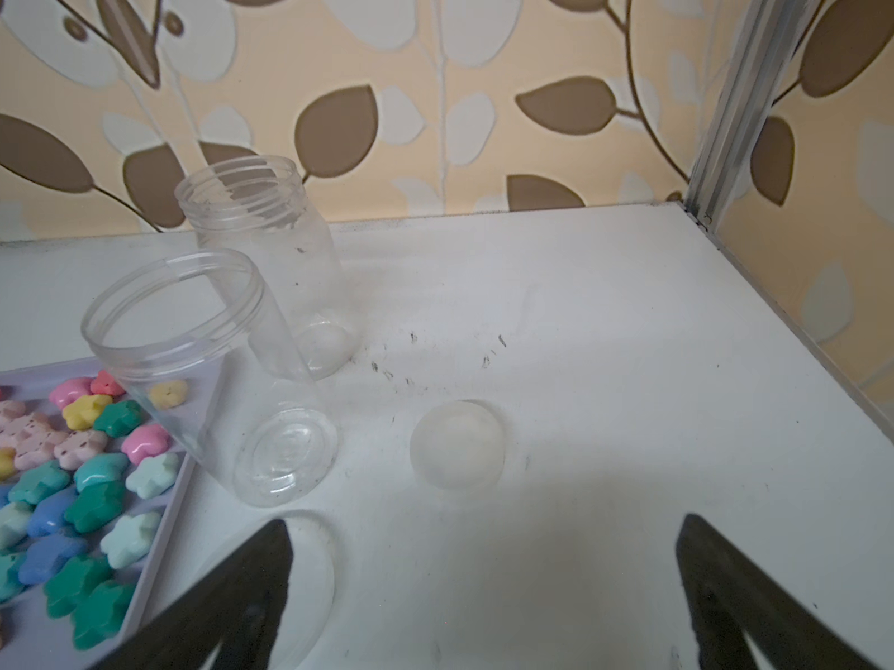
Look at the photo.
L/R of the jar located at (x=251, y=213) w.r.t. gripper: left
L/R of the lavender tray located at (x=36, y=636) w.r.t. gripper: left
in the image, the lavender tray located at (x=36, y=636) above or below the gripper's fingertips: below
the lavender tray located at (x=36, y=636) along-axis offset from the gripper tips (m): 0.033
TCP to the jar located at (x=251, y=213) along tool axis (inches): 6.1
